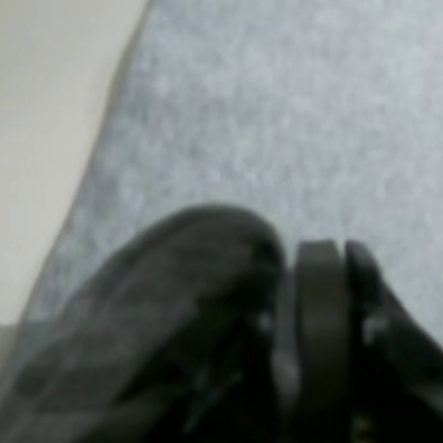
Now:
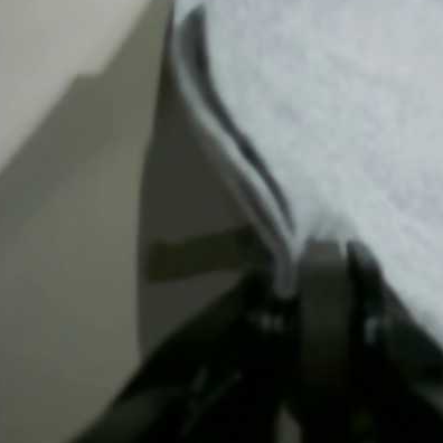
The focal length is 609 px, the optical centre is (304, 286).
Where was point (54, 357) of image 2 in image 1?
out of view
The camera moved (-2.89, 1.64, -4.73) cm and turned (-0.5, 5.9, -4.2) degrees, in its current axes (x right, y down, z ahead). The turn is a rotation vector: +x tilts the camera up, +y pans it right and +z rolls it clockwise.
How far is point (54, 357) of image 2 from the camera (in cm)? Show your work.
In image 1: out of view, so can't triangulate
Depth: about 18.2 cm
